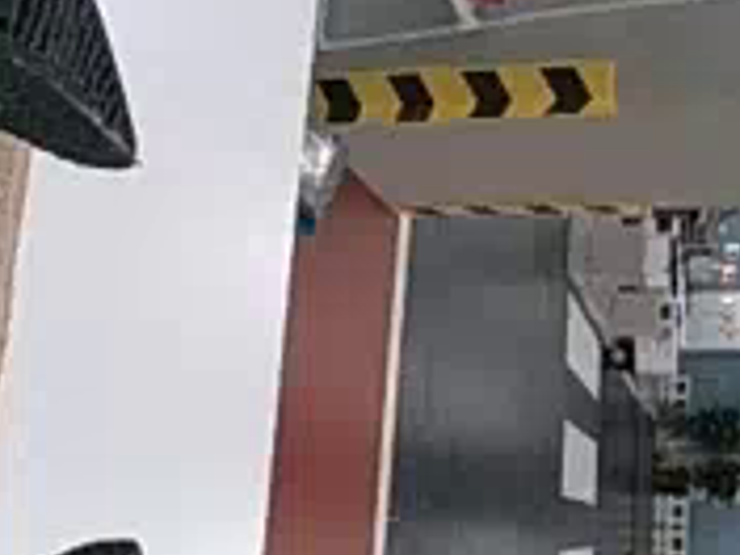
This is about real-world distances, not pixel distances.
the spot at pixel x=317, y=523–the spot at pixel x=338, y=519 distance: 0.15 meters.
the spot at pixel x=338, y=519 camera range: 2.74 meters.
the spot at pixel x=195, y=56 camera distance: 0.42 meters.
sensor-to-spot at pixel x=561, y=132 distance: 2.31 meters.
